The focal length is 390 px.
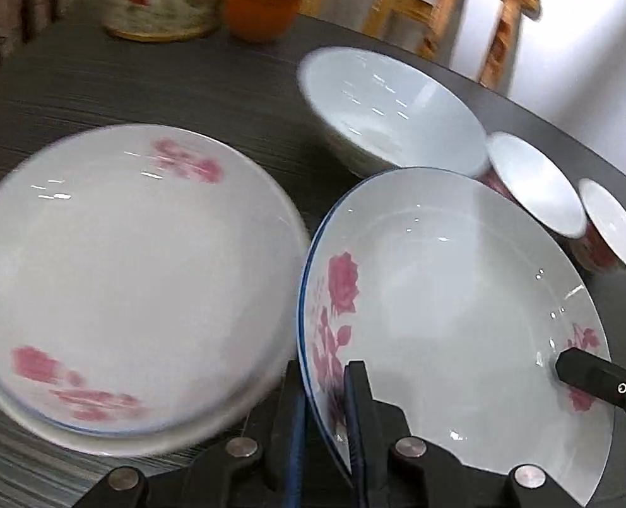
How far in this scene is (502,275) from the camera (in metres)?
0.19

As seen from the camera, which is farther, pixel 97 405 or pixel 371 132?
pixel 371 132

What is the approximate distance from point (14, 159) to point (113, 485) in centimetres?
25.8

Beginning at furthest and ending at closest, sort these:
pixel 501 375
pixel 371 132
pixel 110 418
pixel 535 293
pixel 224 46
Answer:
pixel 224 46, pixel 371 132, pixel 535 293, pixel 501 375, pixel 110 418

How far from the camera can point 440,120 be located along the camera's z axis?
0.30 meters

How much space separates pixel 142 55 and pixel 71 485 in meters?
0.35

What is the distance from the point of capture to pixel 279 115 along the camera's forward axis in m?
0.31

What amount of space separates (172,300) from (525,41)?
738 millimetres

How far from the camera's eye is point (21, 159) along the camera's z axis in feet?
0.70

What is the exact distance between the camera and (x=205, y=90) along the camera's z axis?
30.2cm

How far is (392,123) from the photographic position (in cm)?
31.4

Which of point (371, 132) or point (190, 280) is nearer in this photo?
point (190, 280)

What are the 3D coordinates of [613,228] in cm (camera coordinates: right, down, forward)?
(32.5, -3.1, 32.7)

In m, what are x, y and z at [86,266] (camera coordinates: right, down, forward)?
(-0.122, 0.006, 0.183)

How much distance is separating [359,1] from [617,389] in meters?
0.70

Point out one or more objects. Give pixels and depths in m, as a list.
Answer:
- plate (458, 312): 0.172 m

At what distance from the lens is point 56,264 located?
175 millimetres

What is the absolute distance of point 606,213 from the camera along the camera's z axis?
331 millimetres
